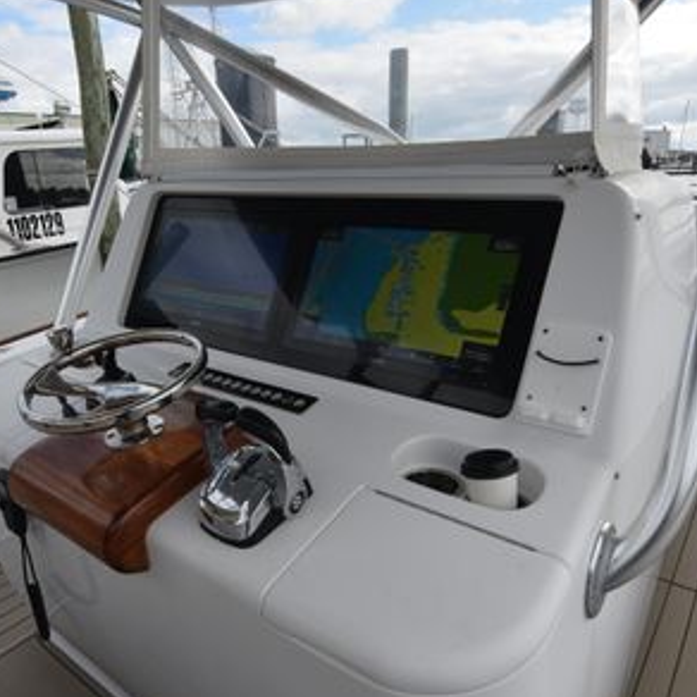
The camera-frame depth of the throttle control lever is 1047 millimeters.
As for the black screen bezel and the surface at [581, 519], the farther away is the black screen bezel.
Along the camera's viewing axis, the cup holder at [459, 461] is 1178 millimeters out.
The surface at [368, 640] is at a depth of 864 millimeters.
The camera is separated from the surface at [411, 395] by 1275 millimeters.
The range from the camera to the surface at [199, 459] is 1145 millimeters.
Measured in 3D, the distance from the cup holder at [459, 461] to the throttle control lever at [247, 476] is 359 millimeters.
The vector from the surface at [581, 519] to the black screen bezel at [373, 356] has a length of 493 millimeters.
